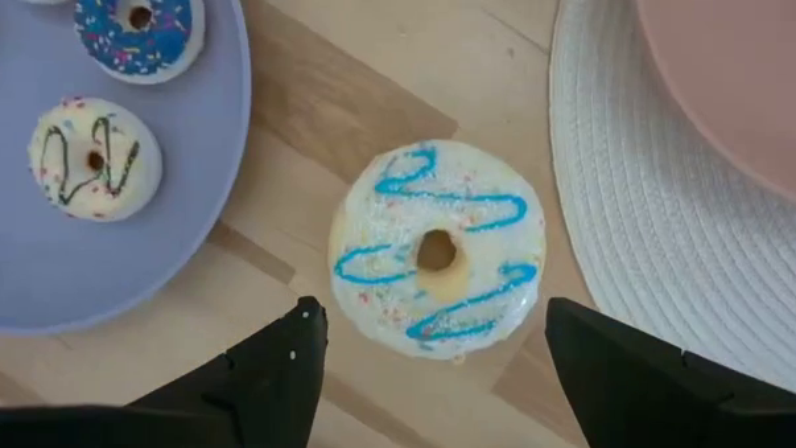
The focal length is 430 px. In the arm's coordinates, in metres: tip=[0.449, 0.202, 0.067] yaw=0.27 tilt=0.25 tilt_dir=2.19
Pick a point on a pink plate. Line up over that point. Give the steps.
Pink plate: pixel (734, 46)
Where the gripper would land: (437, 275)
Gap right in the picture ≈ 0.110 m
Gap up in the picture ≈ 0.086 m
Picture right, in the arm's axes = (cos(yaw), sin(yaw)) = (cos(0.27), sin(0.27)) = (0.964, 0.267)
Picture up, in the arm's axes = (-sin(yaw), cos(yaw)) = (-0.267, 0.964)
Move = gap right × picture right + gap up × picture up = 0.110 × (0.964, 0.267) + 0.086 × (-0.267, 0.964) = (0.083, 0.112) m
Target = tip + move = (0.449, 0.202) + (0.083, 0.112) = (0.532, 0.314) m
Length of the move = √(0.083² + 0.112²) = 0.139 m
Lined up before moving (within 0.02 m)? 0.139 ≥ 0.02, so no
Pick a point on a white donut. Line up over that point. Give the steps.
White donut: pixel (436, 189)
Where the gripper would land: (437, 275)
Gap right in the picture ≈ -0.001 m
Gap up in the picture ≈ 0.031 m
Picture right, in the arm's axes = (cos(yaw), sin(yaw)) = (cos(0.27), sin(0.27)) = (0.964, 0.267)
Picture up, in the arm's axes = (-sin(yaw), cos(yaw)) = (-0.267, 0.964)
Move = gap right × picture right + gap up × picture up = -0.001 × (0.964, 0.267) + 0.031 × (-0.267, 0.964) = (-0.009, 0.030) m
Target = tip + move = (0.449, 0.202) + (-0.009, 0.030) = (0.440, 0.232) m
Length of the move = √((-0.009)² + 0.030²) = 0.031 m
Lined up before moving (within 0.02 m)? 0.031 ≥ 0.02, so no
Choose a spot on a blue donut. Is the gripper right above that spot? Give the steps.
Blue donut: pixel (133, 52)
Where the gripper would land: (437, 275)
Gap right in the picture ≈ -0.116 m
Gap up in the picture ≈ 0.083 m
Picture right, in the arm's axes = (cos(yaw), sin(yaw)) = (cos(0.27), sin(0.27)) = (0.964, 0.267)
Picture up, in the arm's axes = (-sin(yaw), cos(yaw)) = (-0.267, 0.964)
Move = gap right × picture right + gap up × picture up = -0.116 × (0.964, 0.267) + 0.083 × (-0.267, 0.964) = (-0.134, 0.049) m
Target = tip + move = (0.449, 0.202) + (-0.134, 0.049) = (0.315, 0.251) m
Length of the move = √((-0.134)² + 0.049²) = 0.143 m
Lined up (within 0.02 m)? 0.143 ≥ 0.02, so no
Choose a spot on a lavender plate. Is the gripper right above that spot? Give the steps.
Lavender plate: pixel (66, 270)
Where the gripper would land: (437, 275)
Gap right in the picture ≈ -0.159 m
Gap up in the picture ≈ -0.004 m
Picture right, in the arm's axes = (cos(yaw), sin(yaw)) = (cos(0.27), sin(0.27)) = (0.964, 0.267)
Picture up, in the arm's axes = (-sin(yaw), cos(yaw)) = (-0.267, 0.964)
Move = gap right × picture right + gap up × picture up = -0.159 × (0.964, 0.267) + (-0.004) × (-0.267, 0.964) = (-0.152, -0.046) m
Target = tip + move = (0.449, 0.202) + (-0.152, -0.046) = (0.297, 0.156) m
Length of the move = √((-0.152)² + (-0.046)²) = 0.159 m
Lined up (within 0.02 m)? 0.159 ≥ 0.02, so no
